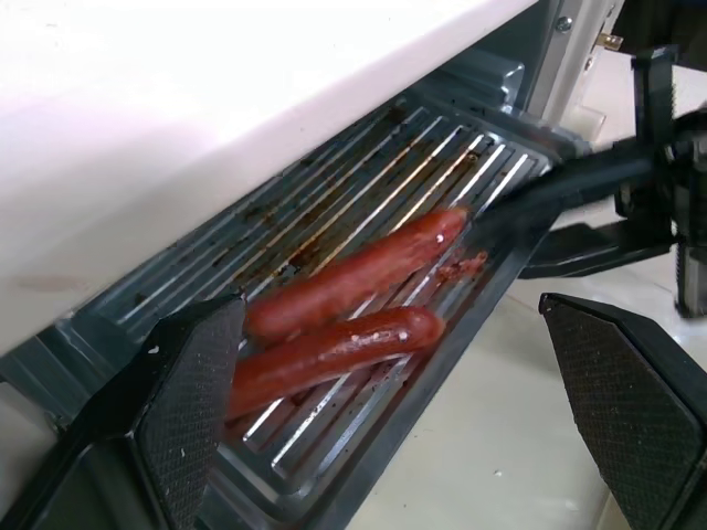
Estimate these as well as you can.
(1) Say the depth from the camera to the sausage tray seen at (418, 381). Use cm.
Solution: 16.4 centimetres
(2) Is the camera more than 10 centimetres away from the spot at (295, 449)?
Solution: yes
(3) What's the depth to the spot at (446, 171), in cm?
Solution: 23.5 centimetres
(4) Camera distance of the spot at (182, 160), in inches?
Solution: 2.6 inches
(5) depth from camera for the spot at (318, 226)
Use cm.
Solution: 22.4 centimetres
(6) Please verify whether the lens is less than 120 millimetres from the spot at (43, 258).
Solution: yes
